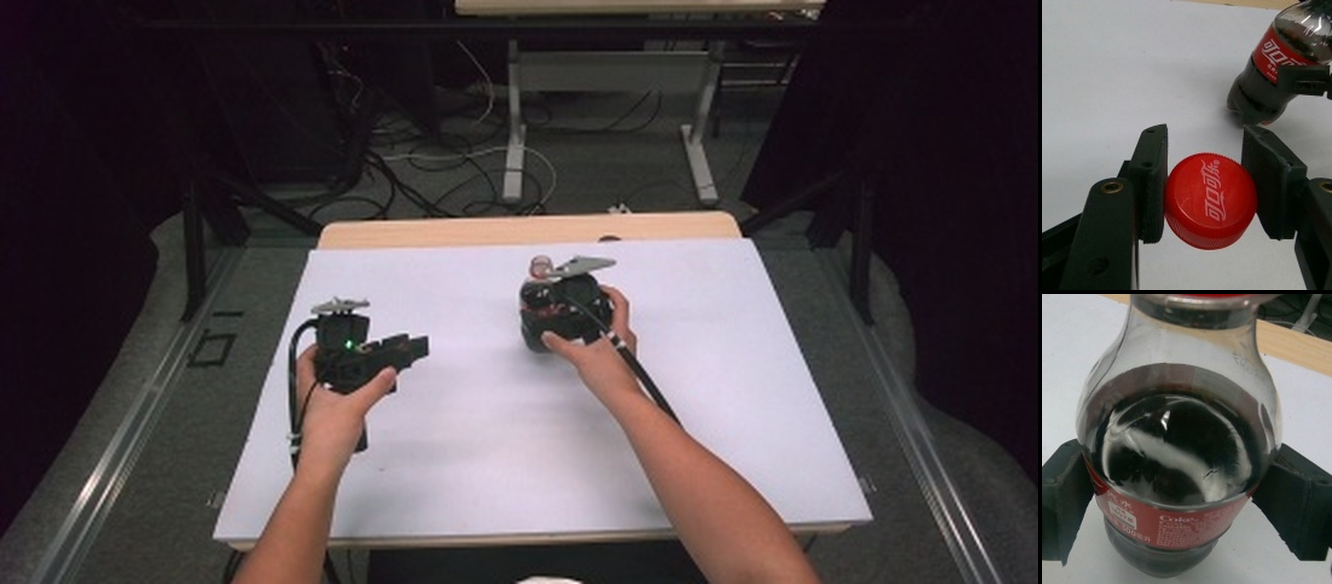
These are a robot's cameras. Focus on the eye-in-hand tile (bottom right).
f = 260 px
Along the camera's viewing axis, the cola bottle seen at (1175,451) is 6.5 cm out.
The 3D distance between the cola bottle seen at (1175,451) and the surface at (1314,532) comes to 4.7 cm.
From the camera's viewpoint, the closer of the surface at (1061,316) and the surface at (1277,487) is the surface at (1277,487).
Of the surface at (1226,315) and the surface at (1318,328), nearest the camera position is the surface at (1226,315).
The distance from the camera to the surface at (1314,532) is 8.0 cm.
The range from the camera to the surface at (1314,358) is 30.2 cm.
